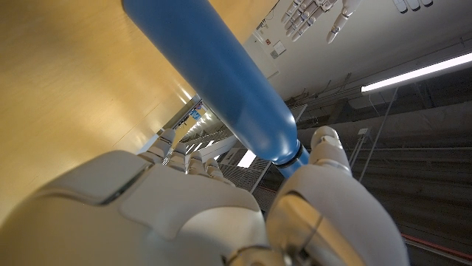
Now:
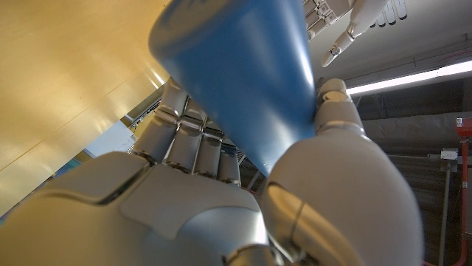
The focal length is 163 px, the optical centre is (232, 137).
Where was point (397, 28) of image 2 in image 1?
[434, 9]
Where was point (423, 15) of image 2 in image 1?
out of view
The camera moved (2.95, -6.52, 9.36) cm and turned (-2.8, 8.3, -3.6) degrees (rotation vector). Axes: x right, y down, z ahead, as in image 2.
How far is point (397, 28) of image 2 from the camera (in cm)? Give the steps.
Same point in image 1: (434, 9)
Lens distortion: small, but non-square pixels can throw off triangulation
Depth by eye ≈ 305.3 cm
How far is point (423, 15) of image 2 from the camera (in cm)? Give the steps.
Same point in image 1: out of view, so can't triangulate
Depth by eye ≈ 272.2 cm
